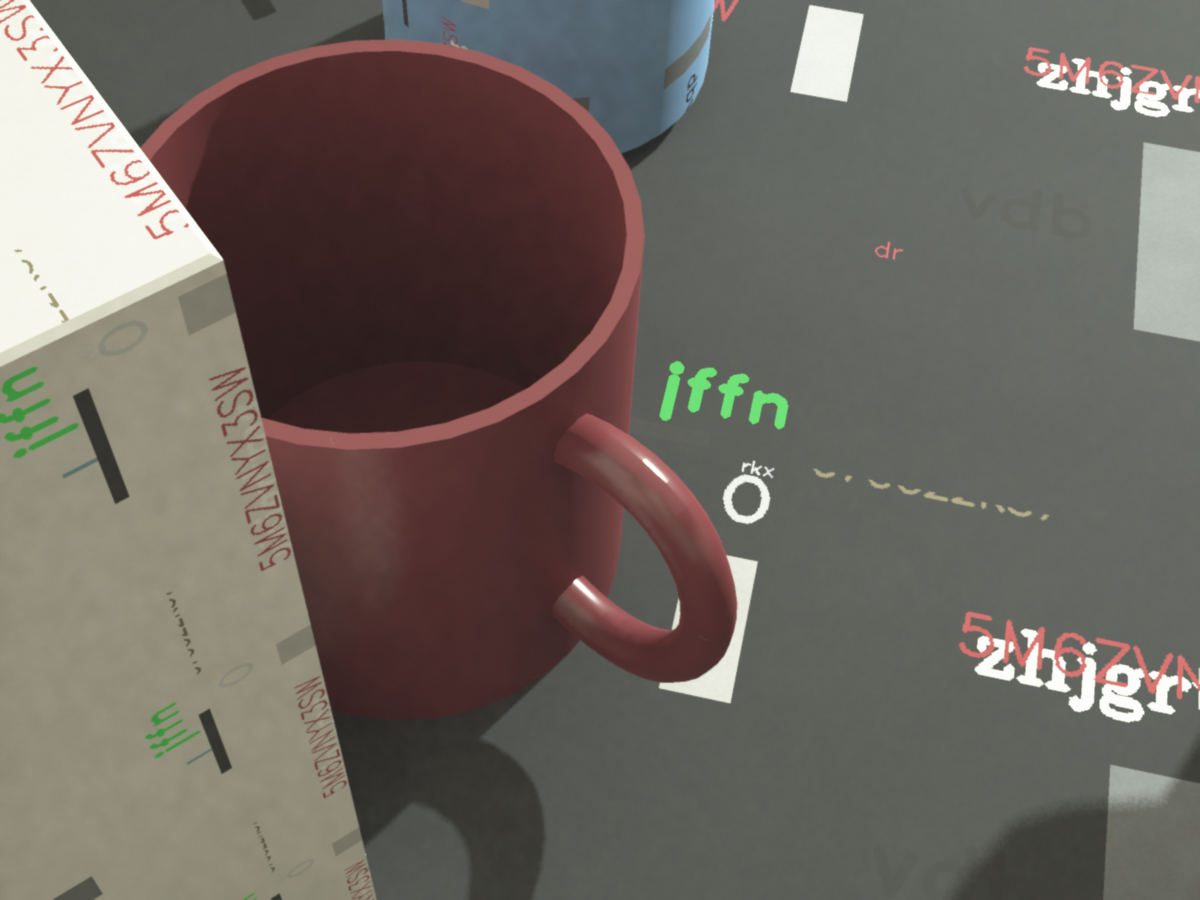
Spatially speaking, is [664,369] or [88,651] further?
[664,369]

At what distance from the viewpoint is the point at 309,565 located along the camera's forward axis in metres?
0.294

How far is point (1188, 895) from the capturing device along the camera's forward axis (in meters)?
0.328

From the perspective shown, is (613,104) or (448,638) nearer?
(448,638)

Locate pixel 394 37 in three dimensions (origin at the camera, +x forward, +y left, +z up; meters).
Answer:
(0.417, 0.051, 0.102)

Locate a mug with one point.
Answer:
[436,307]

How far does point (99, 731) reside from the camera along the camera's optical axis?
0.675ft

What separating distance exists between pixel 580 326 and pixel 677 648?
78 mm

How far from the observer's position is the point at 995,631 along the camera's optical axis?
35.9 cm

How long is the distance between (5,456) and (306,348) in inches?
8.43

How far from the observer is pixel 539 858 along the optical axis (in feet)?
1.076

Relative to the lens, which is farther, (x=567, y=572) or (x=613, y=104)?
(x=613, y=104)

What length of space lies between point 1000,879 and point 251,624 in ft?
0.593

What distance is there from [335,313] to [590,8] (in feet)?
0.296

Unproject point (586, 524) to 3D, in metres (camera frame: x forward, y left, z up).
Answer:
(0.317, 0.003, -0.014)

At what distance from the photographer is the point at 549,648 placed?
0.342 meters

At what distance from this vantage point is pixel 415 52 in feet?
1.017

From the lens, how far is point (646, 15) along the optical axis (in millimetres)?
390
